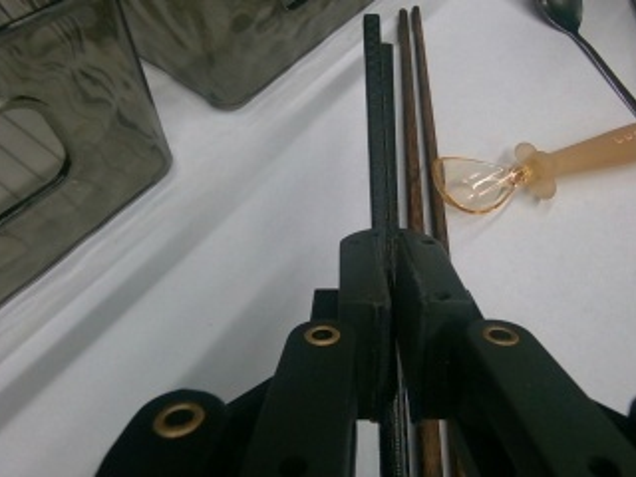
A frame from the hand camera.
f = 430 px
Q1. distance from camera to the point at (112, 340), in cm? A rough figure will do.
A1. 15 cm

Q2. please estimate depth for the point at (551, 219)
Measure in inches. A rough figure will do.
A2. 7 in

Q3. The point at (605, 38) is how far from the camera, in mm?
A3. 240 mm

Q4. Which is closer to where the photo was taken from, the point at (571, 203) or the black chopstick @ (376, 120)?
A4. The black chopstick @ (376, 120)

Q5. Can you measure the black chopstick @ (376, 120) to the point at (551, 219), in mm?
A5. 99 mm

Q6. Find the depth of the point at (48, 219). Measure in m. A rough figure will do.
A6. 0.14 m

